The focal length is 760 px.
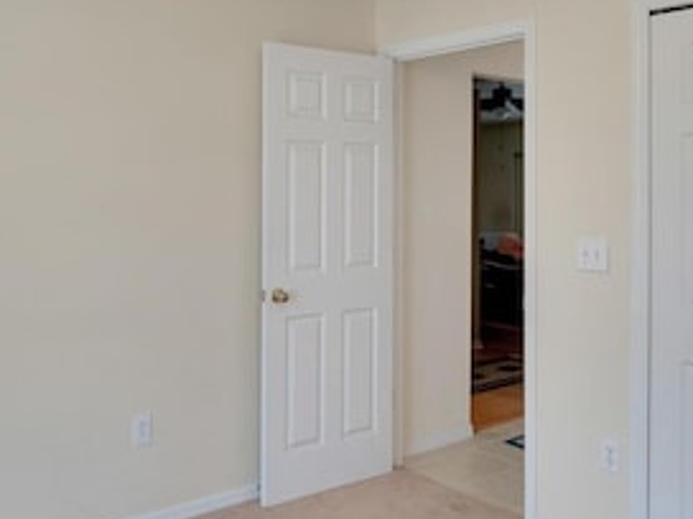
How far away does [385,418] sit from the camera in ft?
12.6

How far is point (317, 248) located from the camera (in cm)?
349

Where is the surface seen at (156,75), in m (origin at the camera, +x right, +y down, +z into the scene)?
(-0.78, -0.76, 2.99)

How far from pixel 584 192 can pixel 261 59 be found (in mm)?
1455

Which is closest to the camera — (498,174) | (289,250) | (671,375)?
(671,375)

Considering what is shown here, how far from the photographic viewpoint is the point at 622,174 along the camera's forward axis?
2.94 meters

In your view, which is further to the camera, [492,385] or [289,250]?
[492,385]

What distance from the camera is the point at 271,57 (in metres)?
3.27

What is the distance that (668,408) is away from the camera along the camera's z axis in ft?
9.43

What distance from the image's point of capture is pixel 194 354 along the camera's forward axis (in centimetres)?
320

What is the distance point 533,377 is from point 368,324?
0.81m

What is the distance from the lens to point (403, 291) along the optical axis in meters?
4.03

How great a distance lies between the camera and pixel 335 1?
11.9 ft

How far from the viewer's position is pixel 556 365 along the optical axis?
10.4 feet

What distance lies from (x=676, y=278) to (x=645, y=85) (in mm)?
690

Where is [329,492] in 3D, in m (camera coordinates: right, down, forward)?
(-0.10, 1.06, 3.56)

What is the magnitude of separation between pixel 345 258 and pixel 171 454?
1177mm

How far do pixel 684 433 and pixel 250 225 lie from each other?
182 centimetres

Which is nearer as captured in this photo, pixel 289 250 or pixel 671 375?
pixel 671 375

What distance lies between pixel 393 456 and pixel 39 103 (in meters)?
2.43

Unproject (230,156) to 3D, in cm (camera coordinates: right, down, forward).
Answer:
(-52, -45, 327)

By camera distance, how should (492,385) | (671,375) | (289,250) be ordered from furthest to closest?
(492,385)
(289,250)
(671,375)

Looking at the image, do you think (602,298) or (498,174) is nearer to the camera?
(602,298)
